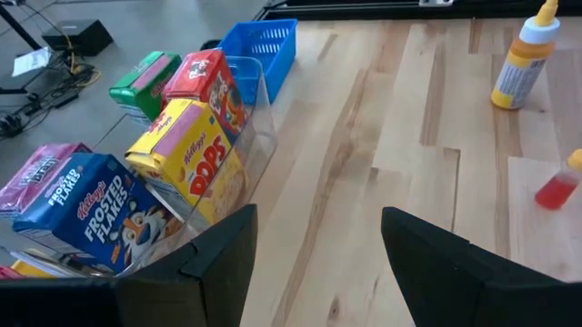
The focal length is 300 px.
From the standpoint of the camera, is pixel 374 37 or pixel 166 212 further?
pixel 374 37

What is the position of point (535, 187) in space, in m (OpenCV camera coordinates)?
(0.229, 0.020, 0.277)

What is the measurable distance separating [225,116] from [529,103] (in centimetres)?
35.1

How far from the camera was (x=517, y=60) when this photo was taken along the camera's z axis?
0.974ft

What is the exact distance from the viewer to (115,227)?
0.800ft

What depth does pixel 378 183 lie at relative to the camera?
1.035ft

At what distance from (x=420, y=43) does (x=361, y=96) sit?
14.9 centimetres

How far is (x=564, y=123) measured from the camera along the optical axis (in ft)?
1.027

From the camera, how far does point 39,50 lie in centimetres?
272.3

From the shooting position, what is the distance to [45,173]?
0.233 meters

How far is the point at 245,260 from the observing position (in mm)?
89

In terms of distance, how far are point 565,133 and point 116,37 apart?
3.600 metres

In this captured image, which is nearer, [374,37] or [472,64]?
[472,64]

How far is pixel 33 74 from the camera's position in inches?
100.87

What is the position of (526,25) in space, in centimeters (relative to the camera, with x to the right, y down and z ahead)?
(22.4, -13.5, 28.0)

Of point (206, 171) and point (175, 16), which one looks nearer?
point (206, 171)

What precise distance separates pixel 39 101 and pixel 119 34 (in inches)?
40.89

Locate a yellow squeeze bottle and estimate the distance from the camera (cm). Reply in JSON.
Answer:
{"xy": [525, 56], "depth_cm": 29.0}
